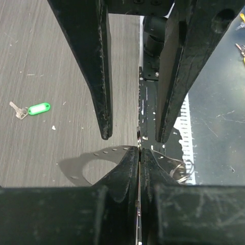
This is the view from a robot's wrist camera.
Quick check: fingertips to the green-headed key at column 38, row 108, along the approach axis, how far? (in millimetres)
266 mm from the fingertips.
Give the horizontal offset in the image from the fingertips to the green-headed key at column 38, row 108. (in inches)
It's 9.2 in to the left.
